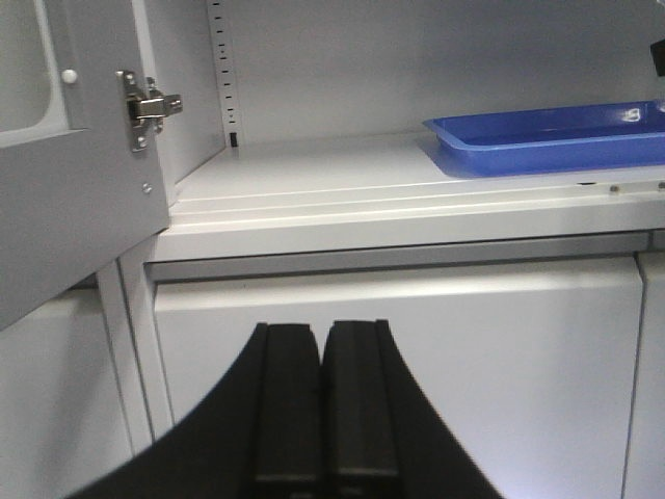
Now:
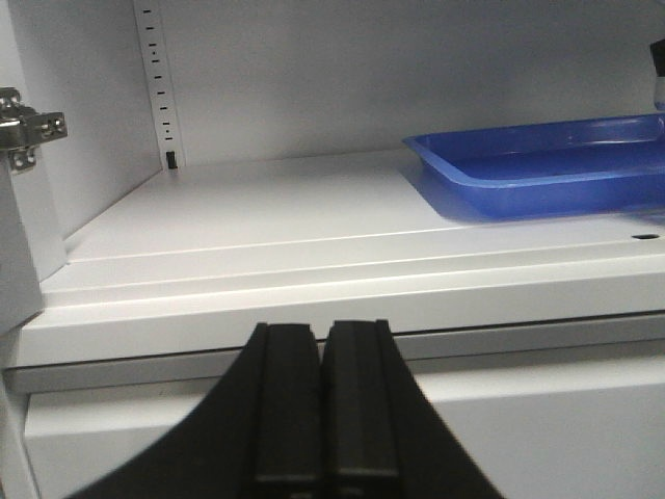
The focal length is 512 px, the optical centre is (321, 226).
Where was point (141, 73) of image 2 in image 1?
[212, 68]
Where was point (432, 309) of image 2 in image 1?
[431, 228]
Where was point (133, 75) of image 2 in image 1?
[206, 69]
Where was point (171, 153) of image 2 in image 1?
[234, 134]
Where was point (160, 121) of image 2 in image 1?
[225, 107]
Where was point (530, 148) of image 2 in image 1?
[531, 130]
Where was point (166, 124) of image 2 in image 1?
[230, 110]
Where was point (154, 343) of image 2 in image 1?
[243, 247]
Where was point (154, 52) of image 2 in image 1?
[222, 51]
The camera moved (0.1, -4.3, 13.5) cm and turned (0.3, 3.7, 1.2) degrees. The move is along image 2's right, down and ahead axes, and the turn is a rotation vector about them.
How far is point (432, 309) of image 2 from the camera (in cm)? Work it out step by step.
Match in image 1: (431, 228)
Lens distortion: small
With the camera's turn undone = (431, 228) rotated by (-0.3, -3.7, -1.2) degrees = (397, 229)
Parallax in y = 229 - 309 = -80 px
Pixels from centre = 229 - 226 = 3 px
Depth = (focal length * move down - pixels from centre * move ahead) / parallax = (512 * (-4.3) - 3 * 13.5) / (-80) = (-2201.6 - 40.5) / (-80) = -2242.1 / (-80) = 28.0 cm
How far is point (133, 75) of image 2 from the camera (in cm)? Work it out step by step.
Match in image 1: (206, 69)
Lens distortion: small
With the camera's turn undone = (206, 69) rotated by (-0.3, -3.7, -1.2) degrees = (168, 72)
Parallax in x = 168 - 133 = 35 px
Pixels from centre = 168 - 321 = -153 px
Depth = (focal length * move right - pixels from centre * move ahead) / parallax = (512 * 0.1 - (-153) * 13.5) / 35 = (51.2 - (-2065.5)) / 35 = 2116.7 / 35 = 60.5 cm
